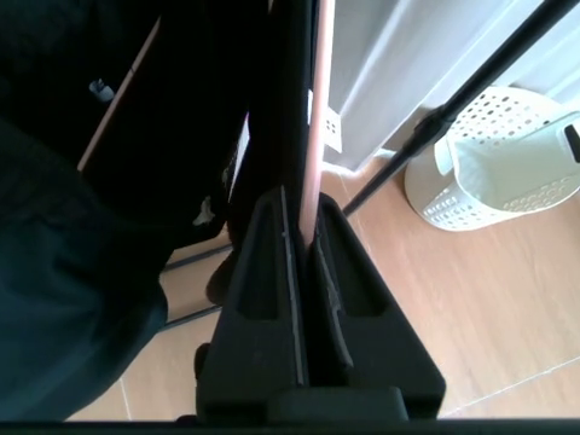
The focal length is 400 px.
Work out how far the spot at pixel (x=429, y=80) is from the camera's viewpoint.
2.6 ft.
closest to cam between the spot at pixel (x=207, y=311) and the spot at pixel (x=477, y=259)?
The spot at pixel (x=207, y=311).
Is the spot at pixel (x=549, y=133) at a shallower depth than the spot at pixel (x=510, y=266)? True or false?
True.
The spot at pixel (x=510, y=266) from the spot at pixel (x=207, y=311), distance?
3.3 ft.
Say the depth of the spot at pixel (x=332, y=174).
4.4 ft.
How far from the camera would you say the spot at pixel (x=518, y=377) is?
4.1 ft.
